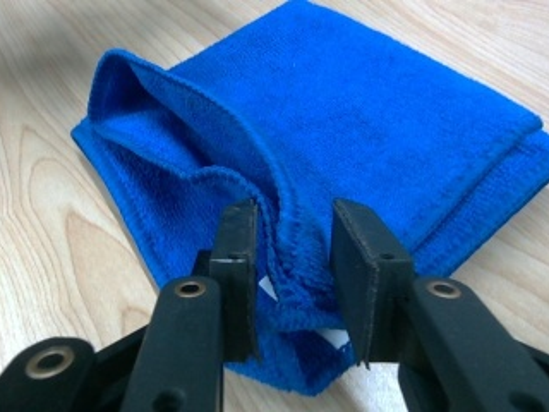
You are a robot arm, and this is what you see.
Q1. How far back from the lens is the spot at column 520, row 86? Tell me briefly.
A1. 7 inches from the camera.

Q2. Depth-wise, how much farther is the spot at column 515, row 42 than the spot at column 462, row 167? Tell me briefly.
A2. Something like 3 inches.

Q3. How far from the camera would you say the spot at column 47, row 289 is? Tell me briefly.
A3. That's 6 inches.

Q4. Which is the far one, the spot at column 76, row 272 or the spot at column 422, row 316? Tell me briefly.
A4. The spot at column 76, row 272.

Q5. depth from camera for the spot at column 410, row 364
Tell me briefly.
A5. Close to 3 inches.

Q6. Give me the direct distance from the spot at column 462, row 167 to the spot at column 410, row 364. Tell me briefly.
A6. roughly 3 inches

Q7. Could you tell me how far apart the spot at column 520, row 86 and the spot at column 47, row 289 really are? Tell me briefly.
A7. Around 9 inches, point to point.

